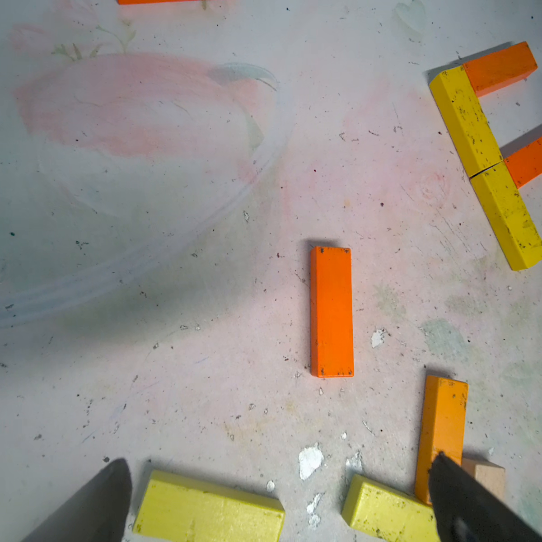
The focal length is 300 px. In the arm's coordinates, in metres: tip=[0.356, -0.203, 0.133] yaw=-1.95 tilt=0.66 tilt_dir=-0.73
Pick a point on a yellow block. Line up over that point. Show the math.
Yellow block: at (453, 91)
Where the gripper would land: (235, 391)
Offset right in the image ~ 0.181 m
Offset up in the image ~ 0.232 m
Image right, in the arm's axes = (cos(yaw), sin(yaw)) = (cos(-1.95), sin(-1.95)) = (-0.370, -0.929)
Image up, in the arm's axes = (-sin(yaw), cos(yaw)) = (0.929, -0.370)
Move = offset right * image right + offset up * image up = 0.181 * (-0.370, -0.929) + 0.232 * (0.929, -0.370) = (0.149, -0.254) m
New position = tip + move = (0.356, -0.203) + (0.149, -0.254) = (0.505, -0.457) m
Distance to move = sqrt(0.149**2 + (-0.254)**2) = 0.294 m
Lined up to begin with (within 0.02 m)? 0.294 >= 0.02, so no
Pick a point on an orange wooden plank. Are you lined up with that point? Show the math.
Orange wooden plank: at (504, 66)
Where the gripper would land: (235, 391)
Offset right in the image ~ 0.238 m
Offset up in the image ~ 0.266 m
Image right, in the arm's axes = (cos(yaw), sin(yaw)) = (cos(-1.95), sin(-1.95)) = (-0.370, -0.929)
Image up, in the arm's axes = (-sin(yaw), cos(yaw)) = (0.929, -0.370)
Move = offset right * image right + offset up * image up = 0.238 * (-0.370, -0.929) + 0.266 * (0.929, -0.370) = (0.159, -0.320) m
New position = tip + move = (0.356, -0.203) + (0.159, -0.320) = (0.515, -0.523) m
Distance to move = sqrt(0.159**2 + (-0.320)**2) = 0.357 m
Lined up (within 0.02 m)? 0.357 >= 0.02, so no
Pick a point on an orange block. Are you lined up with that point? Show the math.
Orange block: at (332, 362)
Where the gripper would land: (235, 391)
Offset right in the image ~ 0.065 m
Offset up in the image ~ 0.018 m
Image right, in the arm's axes = (cos(yaw), sin(yaw)) = (cos(-1.95), sin(-1.95)) = (-0.370, -0.929)
Image up, in the arm's axes = (-sin(yaw), cos(yaw)) = (0.929, -0.370)
Move = offset right * image right + offset up * image up = 0.065 * (-0.370, -0.929) + 0.018 * (0.929, -0.370) = (-0.007, -0.067) m
New position = tip + move = (0.356, -0.203) + (-0.007, -0.067) = (0.349, -0.270) m
Distance to move = sqrt((-0.007)**2 + (-0.067)**2) = 0.067 m
Lined up (within 0.02 m)? 0.067 >= 0.02, so no
